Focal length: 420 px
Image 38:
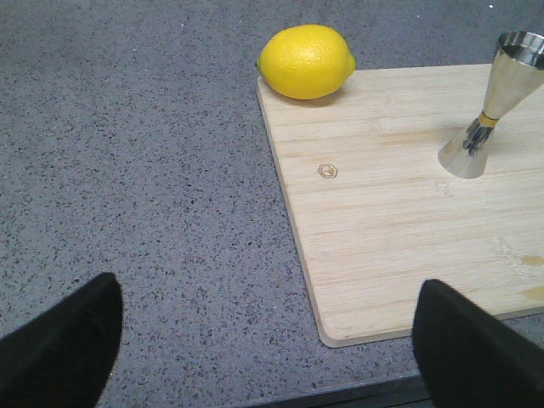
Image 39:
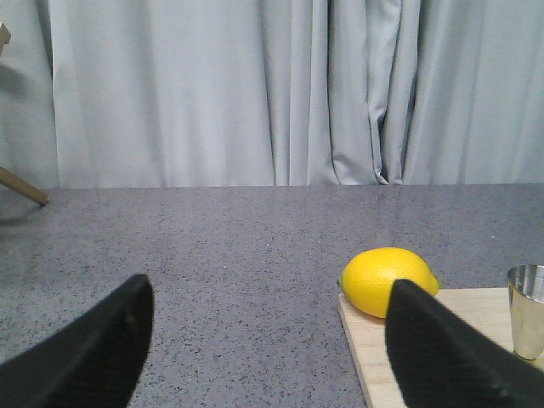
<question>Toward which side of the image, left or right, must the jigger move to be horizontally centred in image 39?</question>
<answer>left</answer>
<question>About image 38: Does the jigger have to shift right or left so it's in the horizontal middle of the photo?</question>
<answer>left</answer>
